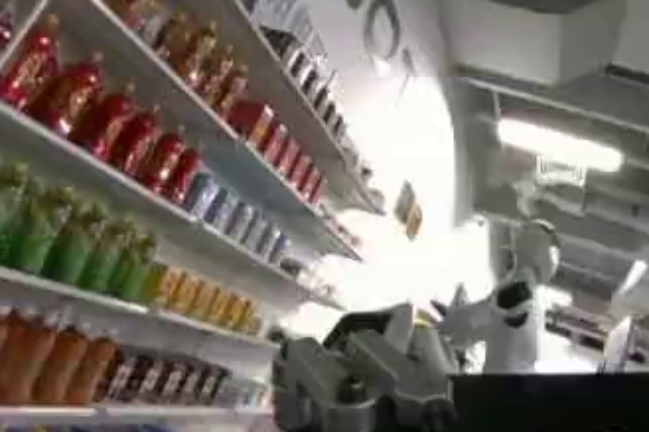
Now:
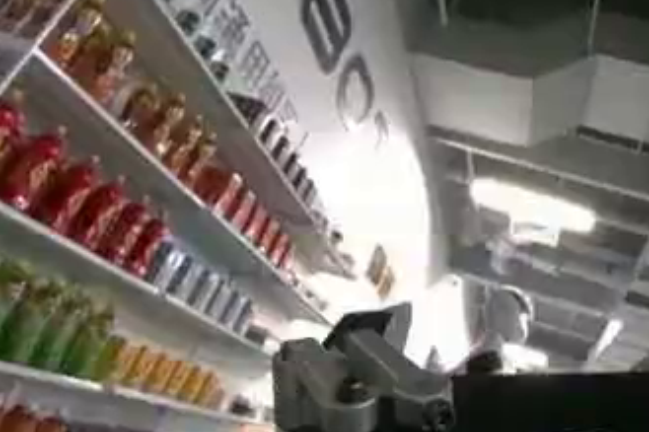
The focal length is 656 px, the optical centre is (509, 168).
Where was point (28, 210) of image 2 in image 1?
[70, 135]
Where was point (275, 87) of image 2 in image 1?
[303, 22]
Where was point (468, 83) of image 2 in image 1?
[495, 21]
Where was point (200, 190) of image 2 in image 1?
[233, 122]
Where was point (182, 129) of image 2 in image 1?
[213, 59]
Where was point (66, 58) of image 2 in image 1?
out of view
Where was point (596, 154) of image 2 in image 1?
[624, 94]
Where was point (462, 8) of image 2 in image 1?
out of view
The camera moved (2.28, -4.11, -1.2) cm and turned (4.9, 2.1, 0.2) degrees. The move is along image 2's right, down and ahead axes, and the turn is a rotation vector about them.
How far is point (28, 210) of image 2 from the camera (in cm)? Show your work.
In image 1: (70, 135)
Lens distortion: too large to triangulate
Depth by eye ≈ 151.9 cm
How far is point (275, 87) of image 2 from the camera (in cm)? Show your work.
In image 1: (303, 22)
Lens distortion: small
Corrected for the turn = (303, 22) rotated by (-4.9, -2.1, -0.2) degrees = (279, 79)
Shift in y = 79 − 87 = -8 px, too small to triangulate
Depth by eye ≈ 323.2 cm
